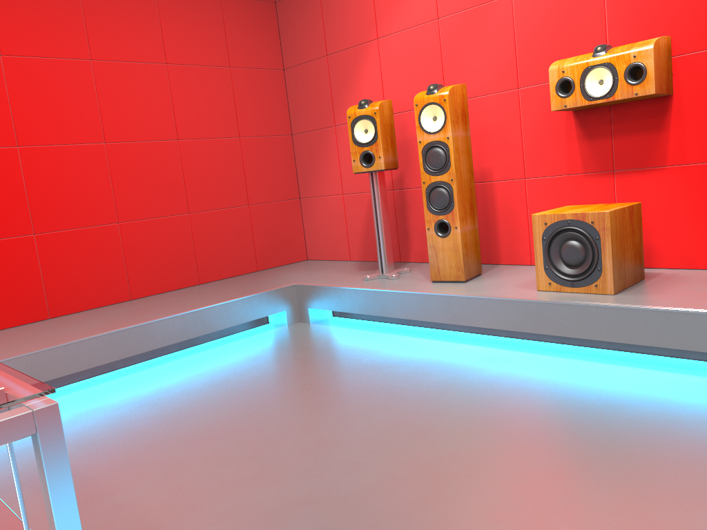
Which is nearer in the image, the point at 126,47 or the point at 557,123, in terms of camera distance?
the point at 557,123

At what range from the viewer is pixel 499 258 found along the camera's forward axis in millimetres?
3683

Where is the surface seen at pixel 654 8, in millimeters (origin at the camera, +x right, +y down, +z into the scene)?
(1400, -1194, 2851)

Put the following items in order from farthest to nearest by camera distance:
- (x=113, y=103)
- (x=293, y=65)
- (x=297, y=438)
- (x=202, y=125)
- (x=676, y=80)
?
(x=293, y=65), (x=202, y=125), (x=113, y=103), (x=676, y=80), (x=297, y=438)

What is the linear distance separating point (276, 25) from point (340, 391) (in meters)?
3.24

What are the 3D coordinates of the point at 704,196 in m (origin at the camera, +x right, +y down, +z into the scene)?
(1.63, -0.32, 2.84)

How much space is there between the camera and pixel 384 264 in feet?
12.1

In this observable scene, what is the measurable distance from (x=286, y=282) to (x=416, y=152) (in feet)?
3.93

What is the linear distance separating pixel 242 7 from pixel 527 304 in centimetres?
314

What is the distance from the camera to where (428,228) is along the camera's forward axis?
330 cm

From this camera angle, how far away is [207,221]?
4.31m

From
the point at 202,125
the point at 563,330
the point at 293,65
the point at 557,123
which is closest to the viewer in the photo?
the point at 563,330

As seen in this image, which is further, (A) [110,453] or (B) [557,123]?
(B) [557,123]

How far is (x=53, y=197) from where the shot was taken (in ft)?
11.8

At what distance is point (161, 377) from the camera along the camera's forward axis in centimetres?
304

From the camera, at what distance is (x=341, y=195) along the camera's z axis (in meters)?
4.55

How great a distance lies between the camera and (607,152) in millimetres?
3120

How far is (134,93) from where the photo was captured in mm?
3924

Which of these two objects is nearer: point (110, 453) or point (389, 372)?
point (110, 453)

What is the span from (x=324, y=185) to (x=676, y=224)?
2.50 m

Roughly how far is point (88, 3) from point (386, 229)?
2.26m

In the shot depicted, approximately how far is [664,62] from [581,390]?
158cm

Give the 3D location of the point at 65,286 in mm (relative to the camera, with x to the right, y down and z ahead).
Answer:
(-1714, 126, 3650)
